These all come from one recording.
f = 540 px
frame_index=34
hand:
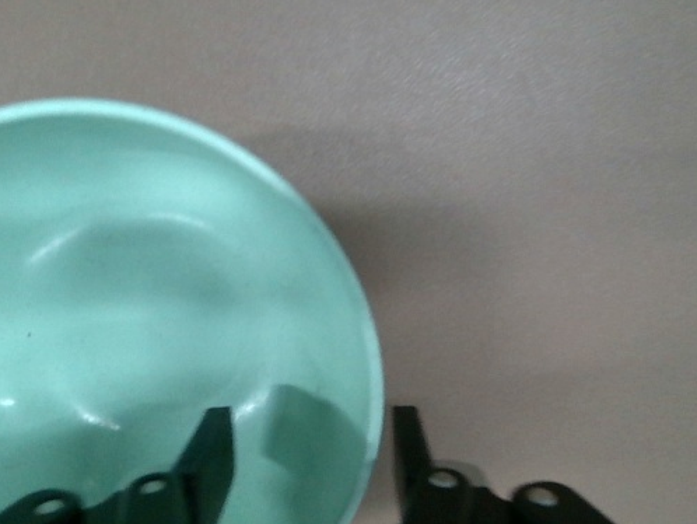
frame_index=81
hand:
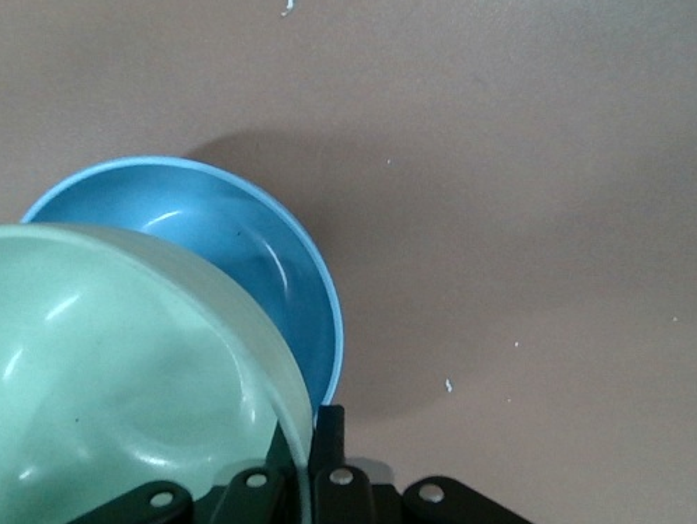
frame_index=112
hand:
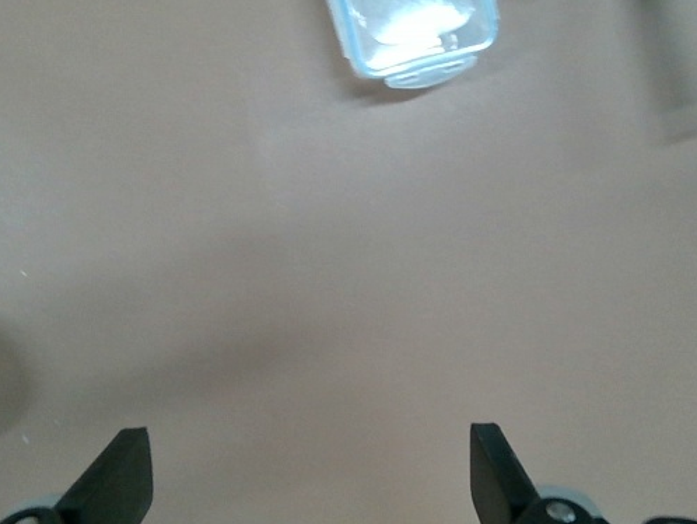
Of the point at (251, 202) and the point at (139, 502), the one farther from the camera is the point at (251, 202).
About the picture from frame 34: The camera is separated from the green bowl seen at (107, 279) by 164 mm.
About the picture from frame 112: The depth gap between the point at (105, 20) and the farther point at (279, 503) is 93 mm.
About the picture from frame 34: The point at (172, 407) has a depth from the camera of 172 mm.
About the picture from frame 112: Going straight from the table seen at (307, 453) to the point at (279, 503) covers 66 mm.
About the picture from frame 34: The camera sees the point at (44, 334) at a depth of 164 mm.
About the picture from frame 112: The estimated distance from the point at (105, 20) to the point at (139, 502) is 502 mm.
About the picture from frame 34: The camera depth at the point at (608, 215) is 163 mm.
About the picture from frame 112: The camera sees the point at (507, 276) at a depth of 571 mm.
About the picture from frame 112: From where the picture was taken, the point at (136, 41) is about 512 mm away.
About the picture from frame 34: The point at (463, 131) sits 158 mm from the camera.
